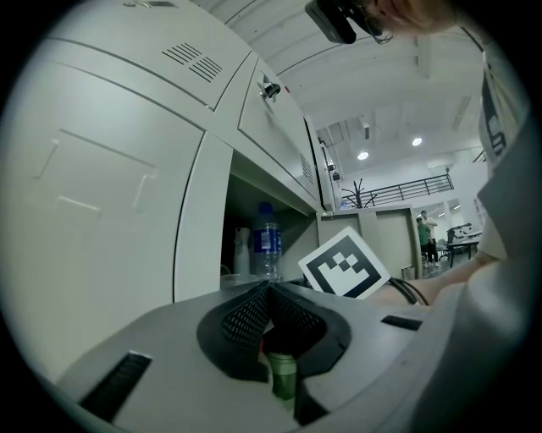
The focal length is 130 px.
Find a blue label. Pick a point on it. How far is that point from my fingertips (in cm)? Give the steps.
Where the fingertips would meet: at (280, 275), depth ≈ 11.0 cm
Blue label: at (268, 241), depth ≈ 25.7 cm
Ahead = object depth − fingertip depth = 25.7 − 11.0 = 14.7 cm
Right of the fingertips ≈ -1.5 cm
Down from the fingertips ≈ -0.3 cm
Distance = √(ahead² + right² + down²) = √(14.7² + (-1.5)² + (-0.3)²) = 14.8 cm
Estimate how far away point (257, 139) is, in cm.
14.2
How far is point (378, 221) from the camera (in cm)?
25.1
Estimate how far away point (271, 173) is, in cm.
15.6
